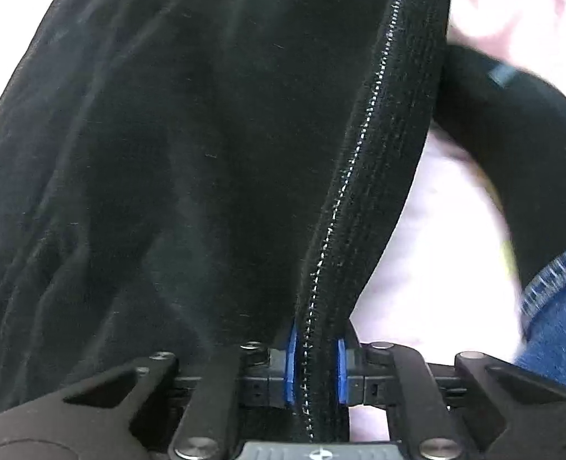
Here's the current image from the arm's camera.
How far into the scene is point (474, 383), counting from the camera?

I'd say 78 millimetres.

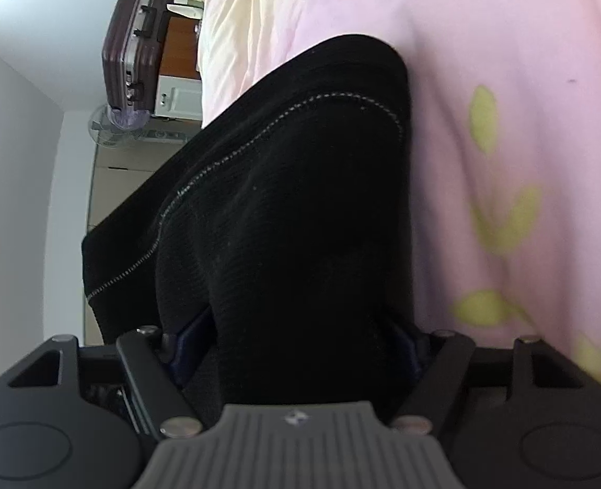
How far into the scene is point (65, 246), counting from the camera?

I'd say 2697 millimetres.

